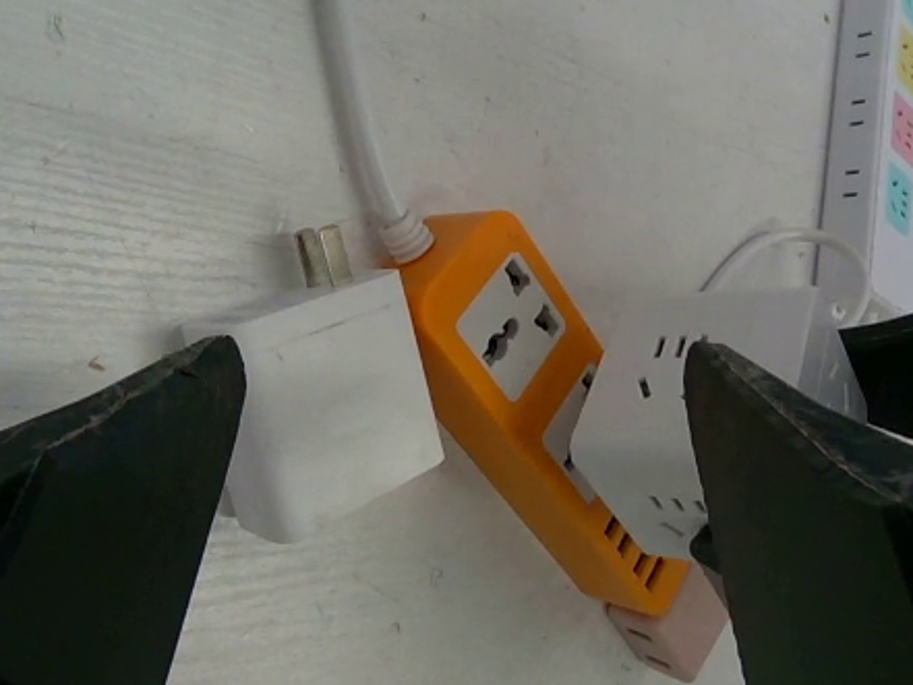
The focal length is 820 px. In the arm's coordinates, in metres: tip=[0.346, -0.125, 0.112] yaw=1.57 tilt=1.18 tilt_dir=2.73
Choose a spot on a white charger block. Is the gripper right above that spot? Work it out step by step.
White charger block: pixel (319, 427)
Where the gripper would land: (285, 361)
Offset right in the image ≈ 0.011 m
Offset up in the image ≈ -0.016 m
Image right, in the arm's axes = (cos(yaw), sin(yaw)) = (cos(1.57), sin(1.57)) = (0.001, 1.000)
Image up, in the arm's axes = (-sin(yaw), cos(yaw)) = (-1.000, 0.001)
Move = offset right × image right + offset up × image up = 0.011 × (0.001, 1.000) + (-0.016) × (-1.000, 0.001) = (0.016, 0.011) m
Goal = tip + move = (0.346, -0.125) + (0.016, 0.011) = (0.362, -0.114) m
Length of the move = √(0.016² + 0.011²) = 0.019 m
Lined up (within 0.02 m)? 0.019 < 0.02, so yes
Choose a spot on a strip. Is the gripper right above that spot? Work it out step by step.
Strip: pixel (495, 334)
Where the gripper would land: (285, 361)
Offset right in the image ≈ 0.070 m
Offset up in the image ≈ 0.009 m
Image right, in the arm's axes = (cos(yaw), sin(yaw)) = (cos(1.57), sin(1.57)) = (0.001, 1.000)
Image up, in the arm's axes = (-sin(yaw), cos(yaw)) = (-1.000, 0.001)
Move = offset right × image right + offset up × image up = 0.070 × (0.001, 1.000) + 0.009 × (-1.000, 0.001) = (-0.009, 0.070) m
Goal = tip + move = (0.346, -0.125) + (-0.009, 0.070) = (0.337, -0.055) m
Length of the move = √((-0.009)² + 0.070²) = 0.071 m
Lined up (within 0.02 m)? 0.071 ≥ 0.02, so no
